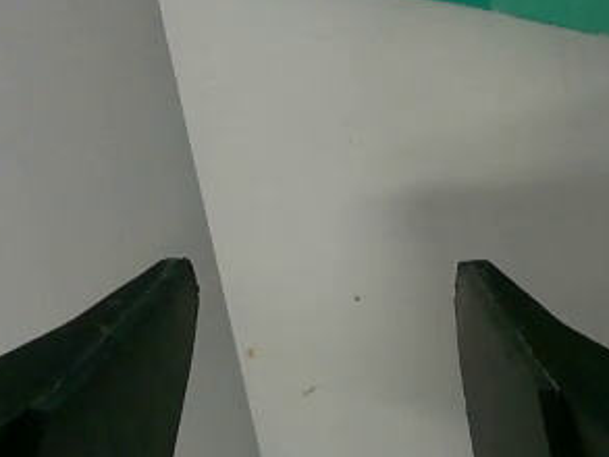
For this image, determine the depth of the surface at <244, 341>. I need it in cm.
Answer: 31.6 centimeters
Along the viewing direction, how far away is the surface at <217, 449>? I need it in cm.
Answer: 44.3 centimeters
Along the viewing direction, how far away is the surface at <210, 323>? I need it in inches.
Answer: 17.4 inches
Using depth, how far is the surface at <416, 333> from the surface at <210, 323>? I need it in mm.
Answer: 234 millimeters
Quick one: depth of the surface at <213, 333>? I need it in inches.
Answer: 17.4 inches
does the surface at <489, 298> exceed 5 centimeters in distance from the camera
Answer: yes
